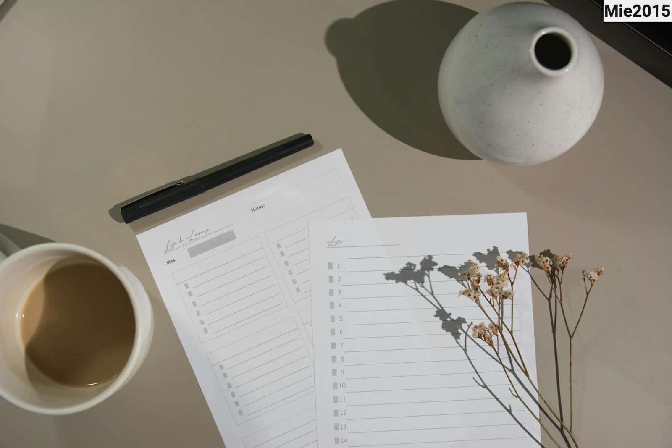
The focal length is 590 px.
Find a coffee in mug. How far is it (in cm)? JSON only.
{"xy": [78, 323], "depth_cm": 37.0}
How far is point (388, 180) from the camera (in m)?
0.403
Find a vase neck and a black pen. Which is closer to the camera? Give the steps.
Vase neck: at (553, 51), depth ≈ 32.8 cm
Black pen: at (212, 178), depth ≈ 39.1 cm
Compare the depths: 32.8 < 39.1
Closer to the camera: vase neck
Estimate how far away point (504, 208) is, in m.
0.404
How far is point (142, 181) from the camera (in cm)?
39.9
